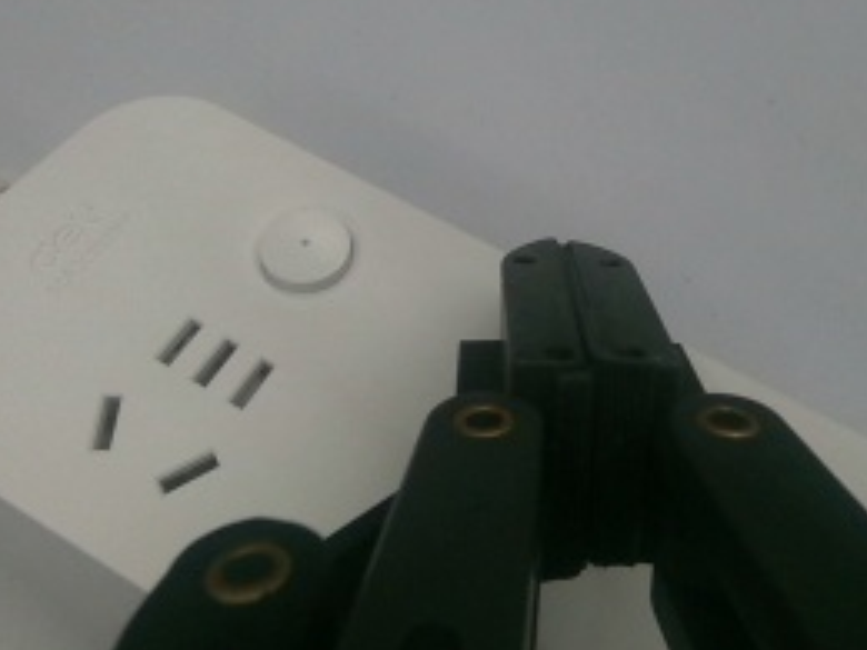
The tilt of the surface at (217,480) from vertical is 89 deg.
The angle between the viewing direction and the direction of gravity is 25 deg.
